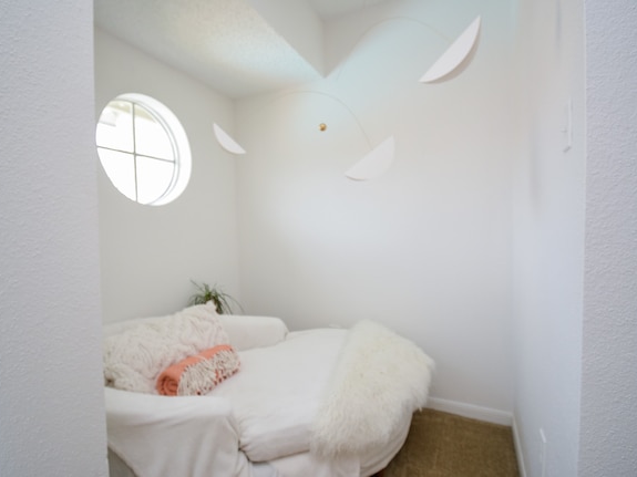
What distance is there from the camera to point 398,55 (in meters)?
2.19

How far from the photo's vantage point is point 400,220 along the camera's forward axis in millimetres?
2234

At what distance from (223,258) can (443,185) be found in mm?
1887

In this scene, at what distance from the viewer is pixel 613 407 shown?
639 mm

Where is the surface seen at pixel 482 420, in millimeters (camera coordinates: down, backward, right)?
(1190, -2019, 1072)

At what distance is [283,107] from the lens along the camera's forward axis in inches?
103

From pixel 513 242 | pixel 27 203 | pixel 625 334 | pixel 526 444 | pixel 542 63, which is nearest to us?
pixel 27 203

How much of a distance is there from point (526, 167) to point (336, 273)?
145 centimetres

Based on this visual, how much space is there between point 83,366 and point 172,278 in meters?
1.73

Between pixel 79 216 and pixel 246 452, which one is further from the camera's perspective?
pixel 246 452

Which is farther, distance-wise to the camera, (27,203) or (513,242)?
(513,242)

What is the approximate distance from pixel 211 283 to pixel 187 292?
0.78 feet

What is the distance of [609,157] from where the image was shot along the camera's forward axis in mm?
615

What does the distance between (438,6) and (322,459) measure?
8.99 ft

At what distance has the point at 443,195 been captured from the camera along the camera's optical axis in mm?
2104

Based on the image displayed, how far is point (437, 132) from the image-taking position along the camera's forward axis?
2105mm

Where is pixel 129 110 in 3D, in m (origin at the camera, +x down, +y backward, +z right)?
(-0.91, -2.12, -1.34)

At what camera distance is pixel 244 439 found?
48.4 inches

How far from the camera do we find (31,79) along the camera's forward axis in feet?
1.72

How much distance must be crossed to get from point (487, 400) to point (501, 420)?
12cm

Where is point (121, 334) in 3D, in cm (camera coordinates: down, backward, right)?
(50, -155, -102)

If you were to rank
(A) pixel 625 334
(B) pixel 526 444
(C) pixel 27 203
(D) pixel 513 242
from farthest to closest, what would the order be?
(D) pixel 513 242
(B) pixel 526 444
(A) pixel 625 334
(C) pixel 27 203

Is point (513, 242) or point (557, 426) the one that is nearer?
point (557, 426)
